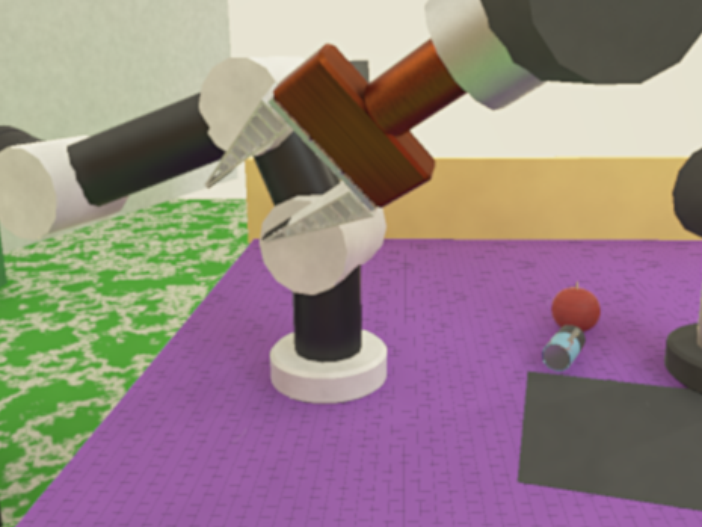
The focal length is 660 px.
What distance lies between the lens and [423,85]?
40.8cm

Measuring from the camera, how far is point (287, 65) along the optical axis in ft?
2.146

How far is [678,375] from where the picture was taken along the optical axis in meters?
0.713

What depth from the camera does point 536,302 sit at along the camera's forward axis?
951 mm

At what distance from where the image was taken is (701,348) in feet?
2.355

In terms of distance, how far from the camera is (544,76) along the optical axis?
36.0 cm

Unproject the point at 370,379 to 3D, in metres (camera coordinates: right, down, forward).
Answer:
(0.021, 0.120, 0.702)

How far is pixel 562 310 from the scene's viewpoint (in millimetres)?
829

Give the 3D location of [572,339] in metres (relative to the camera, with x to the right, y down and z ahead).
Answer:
(0.254, 0.085, 0.760)

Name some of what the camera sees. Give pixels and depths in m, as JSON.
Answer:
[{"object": "battery", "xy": [563, 348], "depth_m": 0.738}]

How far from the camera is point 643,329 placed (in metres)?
0.853
